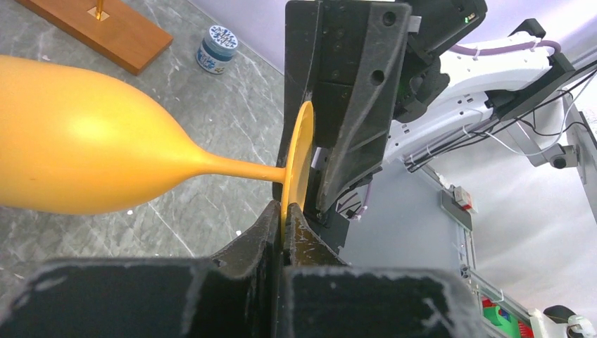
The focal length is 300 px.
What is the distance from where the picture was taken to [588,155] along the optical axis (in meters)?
0.61

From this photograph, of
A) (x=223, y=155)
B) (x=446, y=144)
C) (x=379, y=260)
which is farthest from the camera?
(x=446, y=144)

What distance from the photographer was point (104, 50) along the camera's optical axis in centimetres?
48.9

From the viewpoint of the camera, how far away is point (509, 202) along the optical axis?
1.18m

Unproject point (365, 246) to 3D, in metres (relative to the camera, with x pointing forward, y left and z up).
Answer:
(0.638, -0.141, -0.158)

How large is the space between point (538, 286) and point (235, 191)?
6.244ft

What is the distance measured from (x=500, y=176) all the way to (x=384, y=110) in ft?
3.71

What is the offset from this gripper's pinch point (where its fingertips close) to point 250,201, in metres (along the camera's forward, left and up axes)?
(0.380, 0.075, -0.035)

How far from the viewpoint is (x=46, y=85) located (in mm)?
134

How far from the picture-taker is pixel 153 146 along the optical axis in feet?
0.48

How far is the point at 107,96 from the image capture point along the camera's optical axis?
143 mm

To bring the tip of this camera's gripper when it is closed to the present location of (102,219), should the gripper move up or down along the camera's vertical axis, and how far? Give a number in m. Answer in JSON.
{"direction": "down", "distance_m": 0.045}

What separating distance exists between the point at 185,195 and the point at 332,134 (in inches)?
12.61

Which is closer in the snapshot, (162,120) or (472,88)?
(162,120)

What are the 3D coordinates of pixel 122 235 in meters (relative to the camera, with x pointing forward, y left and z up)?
(0.393, 0.229, -0.084)

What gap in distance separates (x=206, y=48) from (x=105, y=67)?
0.18m

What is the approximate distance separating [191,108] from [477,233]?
4.463ft

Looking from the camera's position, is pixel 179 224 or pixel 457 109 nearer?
pixel 179 224

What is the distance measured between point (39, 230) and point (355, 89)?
0.39 m

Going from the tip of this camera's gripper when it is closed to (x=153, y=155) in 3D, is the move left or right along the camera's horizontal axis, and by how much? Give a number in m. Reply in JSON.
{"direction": "left", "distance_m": 0.064}

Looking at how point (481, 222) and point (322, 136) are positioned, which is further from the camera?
point (481, 222)

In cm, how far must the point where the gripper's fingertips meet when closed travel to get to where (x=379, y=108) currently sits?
9.1

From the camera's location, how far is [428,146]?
0.84m

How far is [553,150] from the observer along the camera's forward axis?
71.7cm

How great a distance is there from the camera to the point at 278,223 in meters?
0.12

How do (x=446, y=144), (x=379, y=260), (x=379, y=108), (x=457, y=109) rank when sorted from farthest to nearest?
(x=446, y=144)
(x=379, y=260)
(x=457, y=109)
(x=379, y=108)

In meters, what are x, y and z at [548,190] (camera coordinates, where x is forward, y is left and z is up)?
(1.102, -0.919, -0.072)
